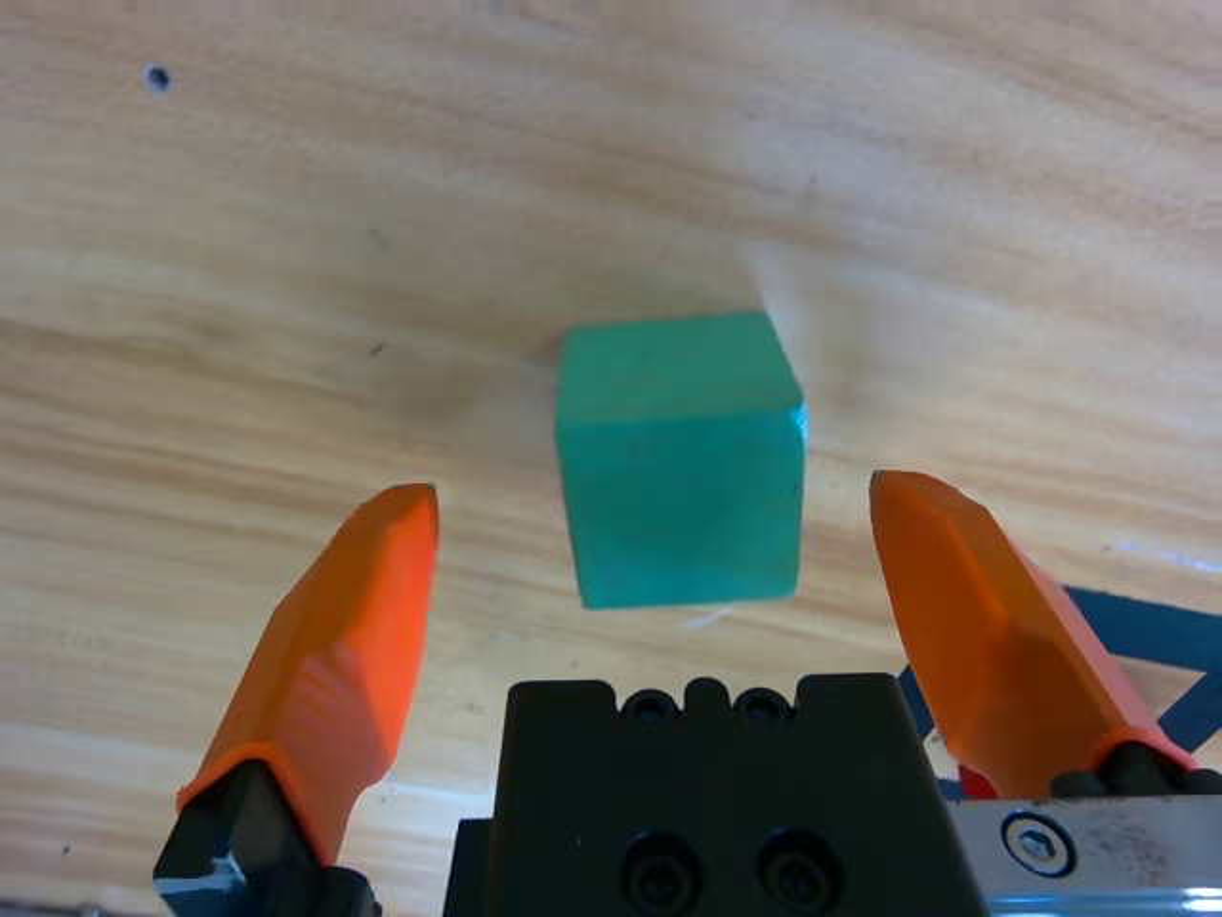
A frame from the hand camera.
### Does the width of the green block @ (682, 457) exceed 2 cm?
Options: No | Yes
Yes

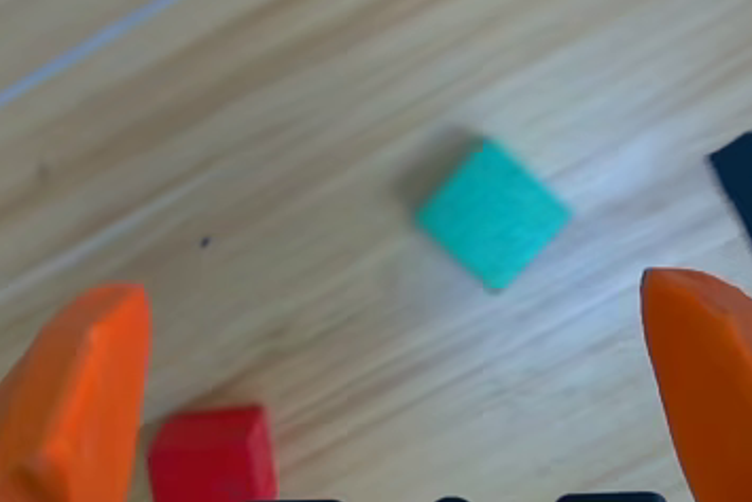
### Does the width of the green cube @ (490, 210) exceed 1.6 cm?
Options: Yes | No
Yes

